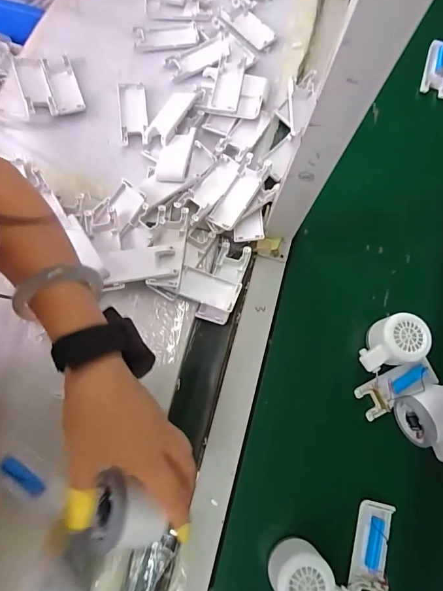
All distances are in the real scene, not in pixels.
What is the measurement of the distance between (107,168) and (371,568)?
1.915ft

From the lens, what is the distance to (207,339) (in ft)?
1.53

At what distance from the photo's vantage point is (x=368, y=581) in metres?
0.40

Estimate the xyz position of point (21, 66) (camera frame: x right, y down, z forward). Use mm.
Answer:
(-282, -322, 530)

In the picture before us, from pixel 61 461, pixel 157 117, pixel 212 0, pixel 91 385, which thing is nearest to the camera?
pixel 91 385

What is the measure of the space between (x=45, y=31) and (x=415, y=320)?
2.153 feet

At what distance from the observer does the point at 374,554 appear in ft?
1.36

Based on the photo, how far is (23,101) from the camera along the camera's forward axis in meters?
0.51

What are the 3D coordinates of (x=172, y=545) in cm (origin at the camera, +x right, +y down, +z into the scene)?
(-5.4, 27.4, 41.4)

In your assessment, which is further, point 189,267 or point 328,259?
point 328,259

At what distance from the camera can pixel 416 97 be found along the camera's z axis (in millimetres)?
605

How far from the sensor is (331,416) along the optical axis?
0.56m

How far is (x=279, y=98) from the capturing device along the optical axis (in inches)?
21.51

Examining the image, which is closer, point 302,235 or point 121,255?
point 121,255

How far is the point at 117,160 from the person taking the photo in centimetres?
52.9

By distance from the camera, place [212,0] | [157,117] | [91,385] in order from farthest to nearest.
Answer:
[212,0]
[157,117]
[91,385]

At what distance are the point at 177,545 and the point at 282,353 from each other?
0.29 m

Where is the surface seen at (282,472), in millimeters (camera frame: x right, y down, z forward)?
(88, 255, 545)

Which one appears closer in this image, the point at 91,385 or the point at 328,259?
the point at 91,385

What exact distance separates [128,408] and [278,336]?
350mm

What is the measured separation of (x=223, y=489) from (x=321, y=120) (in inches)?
15.20

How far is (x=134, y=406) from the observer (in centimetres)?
28.4

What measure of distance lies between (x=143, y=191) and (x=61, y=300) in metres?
0.23
